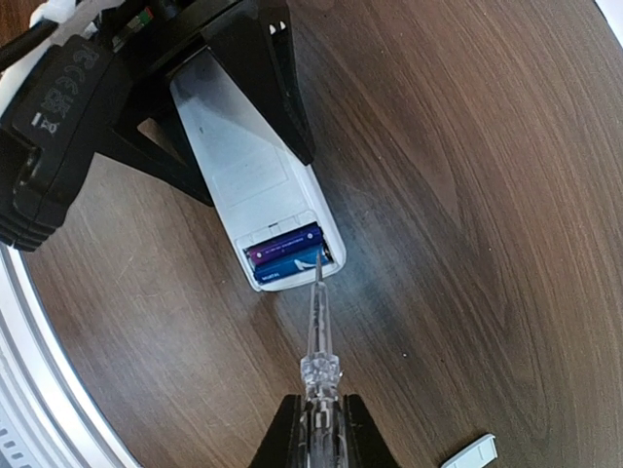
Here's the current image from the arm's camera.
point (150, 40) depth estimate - 9.3 cm
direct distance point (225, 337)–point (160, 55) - 14.8 cm
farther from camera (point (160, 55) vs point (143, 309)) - point (143, 309)
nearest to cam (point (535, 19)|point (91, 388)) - point (91, 388)
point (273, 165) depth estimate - 14.9 cm
